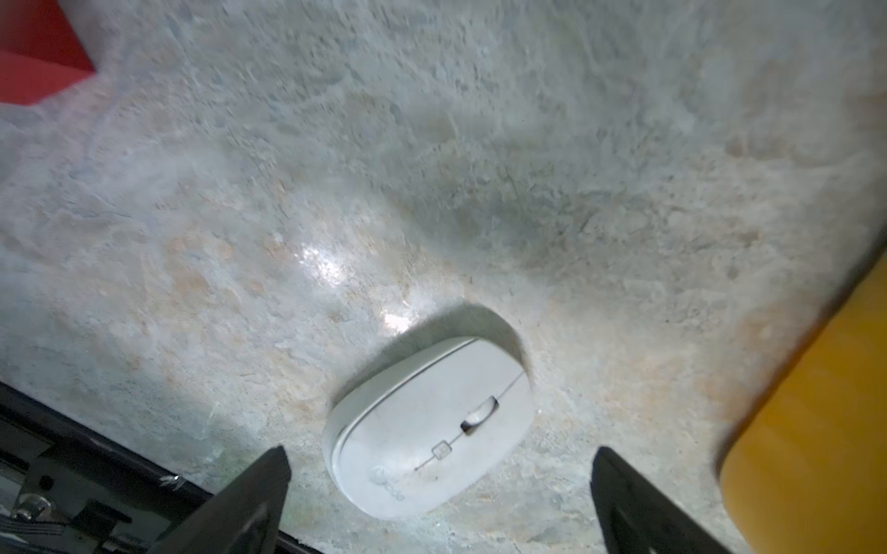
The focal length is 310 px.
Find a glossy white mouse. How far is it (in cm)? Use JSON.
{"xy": [429, 424], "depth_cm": 12.0}
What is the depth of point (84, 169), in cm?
11.6
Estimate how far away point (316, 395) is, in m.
0.147
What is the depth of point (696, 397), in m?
0.144
